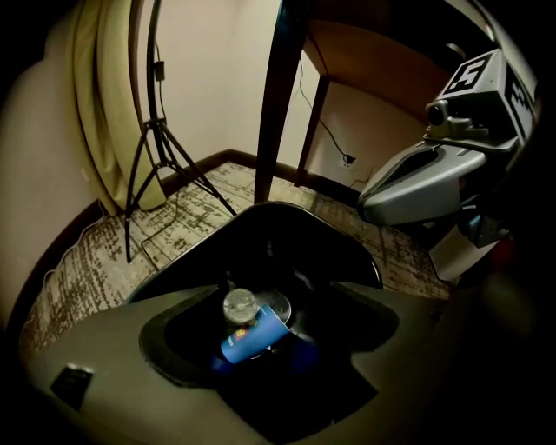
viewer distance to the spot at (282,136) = 0.69 metres
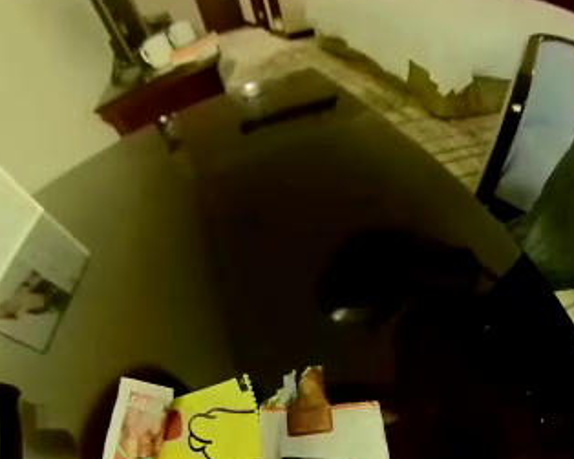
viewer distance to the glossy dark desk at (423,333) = 0.15 metres
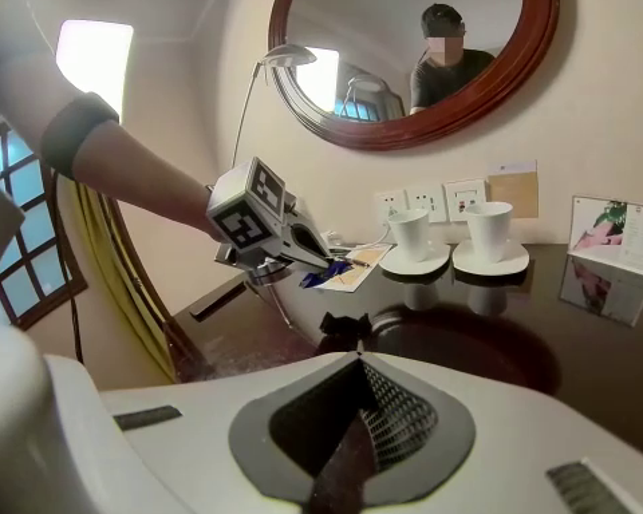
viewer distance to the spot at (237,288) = 0.58 metres
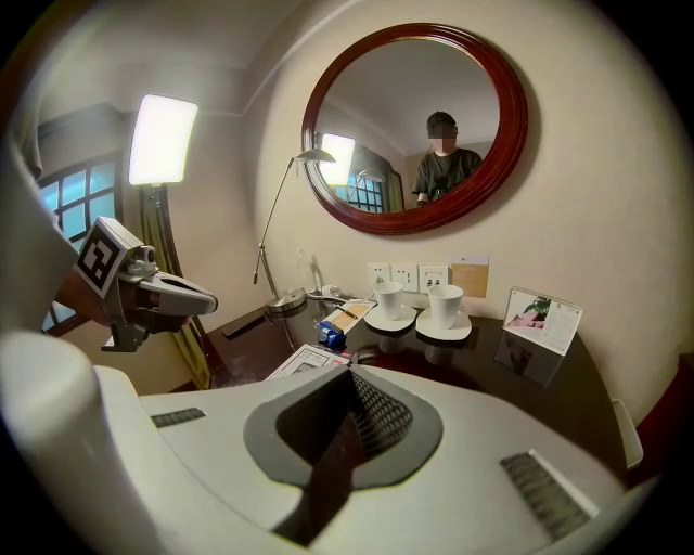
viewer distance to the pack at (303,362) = 0.30 metres
